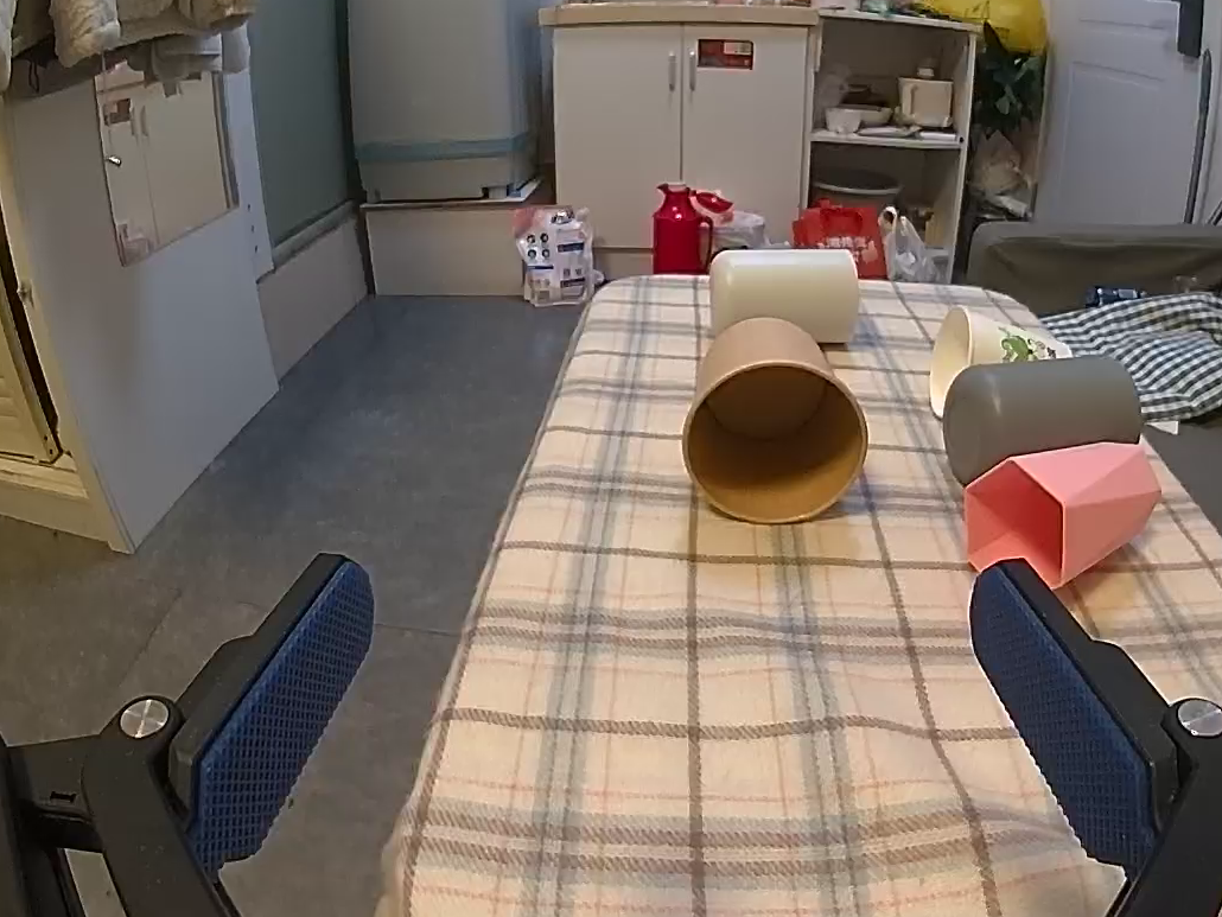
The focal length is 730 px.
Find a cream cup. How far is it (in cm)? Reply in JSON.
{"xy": [783, 294], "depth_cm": 51.0}
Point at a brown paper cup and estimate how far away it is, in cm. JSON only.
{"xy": [775, 419], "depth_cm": 42.3}
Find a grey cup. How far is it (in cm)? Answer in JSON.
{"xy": [1042, 413], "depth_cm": 34.8}
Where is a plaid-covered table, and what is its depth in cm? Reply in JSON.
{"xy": [698, 731], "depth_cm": 24.3}
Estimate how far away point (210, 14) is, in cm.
84.7
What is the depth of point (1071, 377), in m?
0.358
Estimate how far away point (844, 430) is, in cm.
36.6
